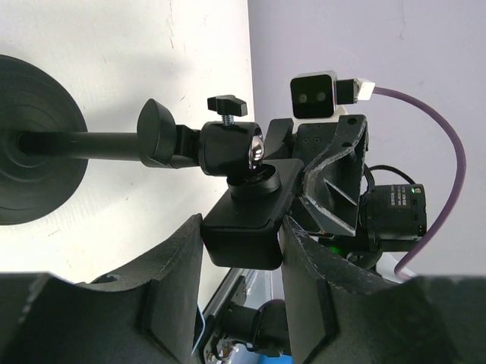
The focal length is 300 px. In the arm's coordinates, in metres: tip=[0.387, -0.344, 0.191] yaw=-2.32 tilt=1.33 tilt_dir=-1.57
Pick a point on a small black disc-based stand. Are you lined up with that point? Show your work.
Small black disc-based stand: pixel (36, 183)
Spot straight below the gripper: (22, 200)
Gap right in the image ~ 0.010 m
Gap up in the image ~ 0.010 m
Image right, in the arm's axes = (cos(yaw), sin(yaw)) = (cos(-2.32), sin(-2.32)) = (-0.681, -0.732)
Image up, in the arm's axes = (-sin(yaw), cos(yaw)) = (0.732, -0.681)
Move = gap right * image right + gap up * image up = 0.010 * (-0.681, -0.732) + 0.010 * (0.732, -0.681) = (0.001, -0.014) m
New position = tip + move = (0.387, -0.344) + (0.001, -0.014) = (0.388, -0.358) m
Distance to move = sqrt(0.001**2 + (-0.014)**2) = 0.014 m
Lined up (within 0.02 m)? 0.014 < 0.02, so yes
